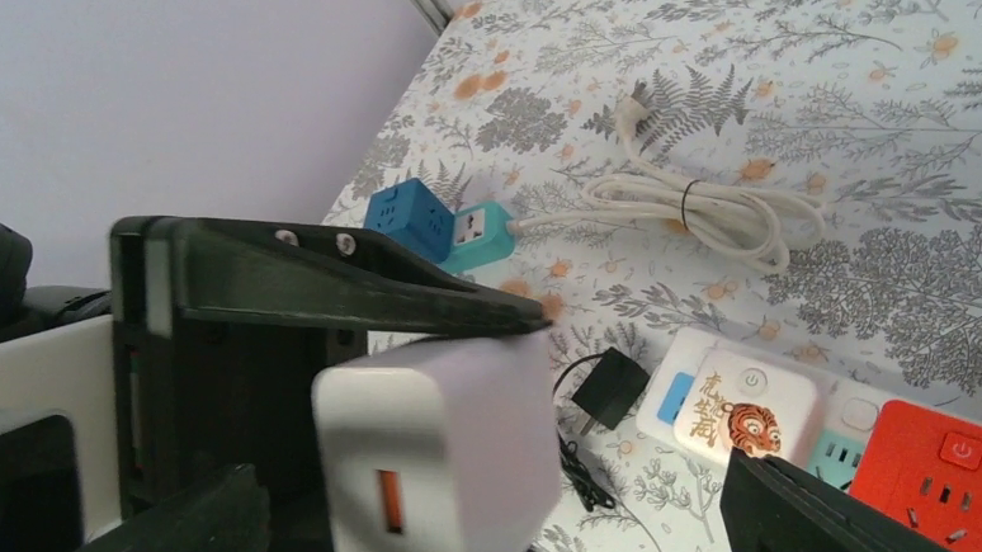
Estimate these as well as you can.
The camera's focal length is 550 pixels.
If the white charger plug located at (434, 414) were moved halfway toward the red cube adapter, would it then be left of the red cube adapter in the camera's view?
Yes.

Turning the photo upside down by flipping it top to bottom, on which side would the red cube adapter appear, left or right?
Right.

